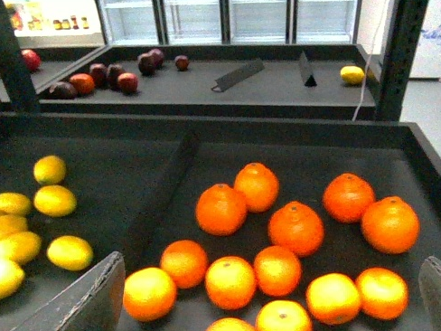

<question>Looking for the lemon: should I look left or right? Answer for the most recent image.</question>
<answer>left</answer>
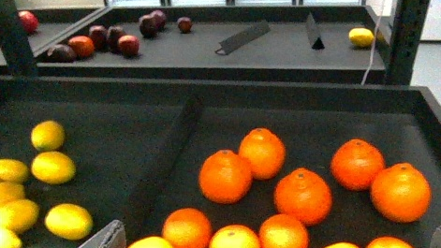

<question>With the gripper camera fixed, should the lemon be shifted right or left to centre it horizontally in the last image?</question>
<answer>right</answer>
